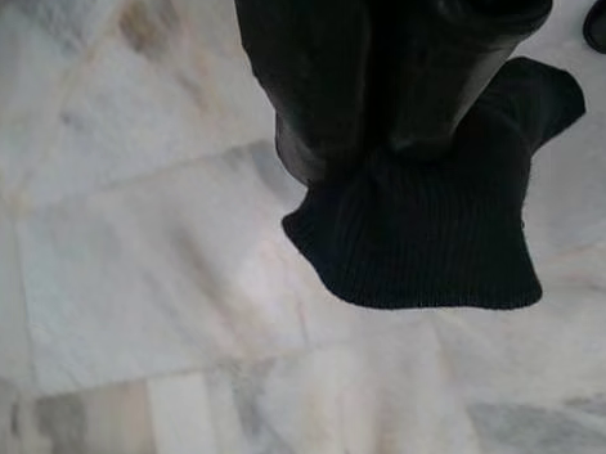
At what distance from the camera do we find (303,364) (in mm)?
771

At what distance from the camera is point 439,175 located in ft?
0.28

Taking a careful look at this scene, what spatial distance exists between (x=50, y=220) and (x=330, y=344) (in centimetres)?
50.1

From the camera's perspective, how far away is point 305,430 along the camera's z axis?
0.79 meters

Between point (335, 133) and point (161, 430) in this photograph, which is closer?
point (335, 133)

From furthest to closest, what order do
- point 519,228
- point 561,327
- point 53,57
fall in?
1. point 53,57
2. point 561,327
3. point 519,228

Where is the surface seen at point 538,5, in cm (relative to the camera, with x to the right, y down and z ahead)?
(2.8, -2.6, 6.0)

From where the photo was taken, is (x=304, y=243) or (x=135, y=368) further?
(x=135, y=368)

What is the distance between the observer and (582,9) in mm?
575

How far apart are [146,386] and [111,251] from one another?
0.23 m

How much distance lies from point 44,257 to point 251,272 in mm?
374

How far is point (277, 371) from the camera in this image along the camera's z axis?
787 millimetres

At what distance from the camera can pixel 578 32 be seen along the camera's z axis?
0.58 metres

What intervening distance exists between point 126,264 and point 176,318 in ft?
0.39

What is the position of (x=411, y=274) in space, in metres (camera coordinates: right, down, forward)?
(0.019, 0.008, 0.087)

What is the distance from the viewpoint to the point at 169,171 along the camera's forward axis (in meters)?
0.78

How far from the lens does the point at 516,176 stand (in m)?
0.09
